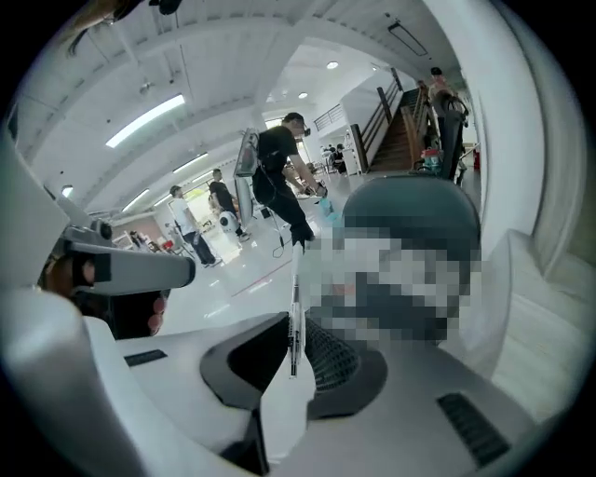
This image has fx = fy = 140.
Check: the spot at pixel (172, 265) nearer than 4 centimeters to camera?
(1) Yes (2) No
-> (2) No
